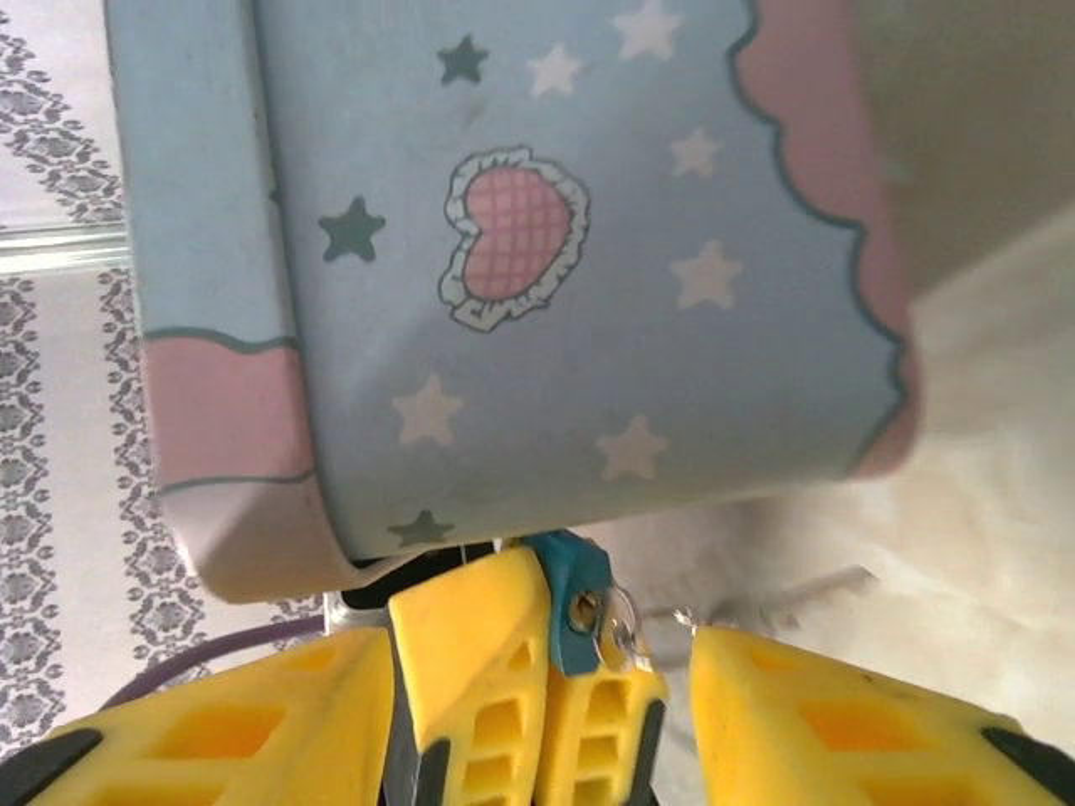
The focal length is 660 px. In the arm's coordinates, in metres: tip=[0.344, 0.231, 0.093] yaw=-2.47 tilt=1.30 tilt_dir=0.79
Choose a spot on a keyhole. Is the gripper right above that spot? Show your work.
Keyhole: pixel (583, 610)
Spot straight below the gripper: (1001, 546)
Offset right in the picture ~ -0.022 m
Offset up in the picture ~ -0.020 m
Picture right, in the arm's axes = (cos(yaw), sin(yaw)) = (cos(-2.47), sin(-2.47)) = (-0.783, -0.622)
Picture up, in the arm's axes = (-sin(yaw), cos(yaw)) = (0.622, -0.783)
Move = offset right * picture right + offset up * picture up = -0.022 * (-0.783, -0.622) + (-0.020) * (0.622, -0.783) = (0.005, 0.029) m
Goal = tip + move = (0.344, 0.231) + (0.005, 0.029) = (0.349, 0.260) m
Distance to move = sqrt(0.005**2 + 0.029**2) = 0.029 m
Lined up (within 0.02 m)? 0.029 >= 0.02, so no
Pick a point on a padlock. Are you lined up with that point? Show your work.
Padlock: pixel (570, 580)
Spot straight below the gripper: (1001, 546)
Offset right in the picture ~ -0.025 m
Offset up in the picture ~ -0.014 m
Picture right, in the arm's axes = (cos(yaw), sin(yaw)) = (cos(-2.47), sin(-2.47)) = (-0.783, -0.622)
Picture up, in the arm's axes = (-sin(yaw), cos(yaw)) = (0.622, -0.783)
Move = offset right * picture right + offset up * picture up = -0.025 * (-0.783, -0.622) + (-0.014) * (0.622, -0.783) = (0.011, 0.027) m
Goal = tip + move = (0.344, 0.231) + (0.011, 0.027) = (0.355, 0.258) m
Distance to move = sqrt(0.011**2 + 0.027**2) = 0.029 m
Lined up (within 0.02 m)? 0.029 >= 0.02, so no
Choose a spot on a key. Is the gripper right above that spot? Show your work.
Key: pixel (620, 632)
Spot straight below the gripper: (1001, 546)
Offset right in the picture ~ -0.021 m
Offset up in the picture ~ -0.026 m
Picture right, in the arm's axes = (cos(yaw), sin(yaw)) = (cos(-2.47), sin(-2.47)) = (-0.783, -0.622)
Picture up, in the arm's axes = (-sin(yaw), cos(yaw)) = (0.622, -0.783)
Move = offset right * picture right + offset up * picture up = -0.021 * (-0.783, -0.622) + (-0.026) * (0.622, -0.783) = (0.000, 0.033) m
Goal = tip + move = (0.344, 0.231) + (0.000, 0.033) = (0.344, 0.264) m
Distance to move = sqrt(0.000**2 + 0.033**2) = 0.033 m
Lined up (within 0.02 m)? 0.033 >= 0.02, so no
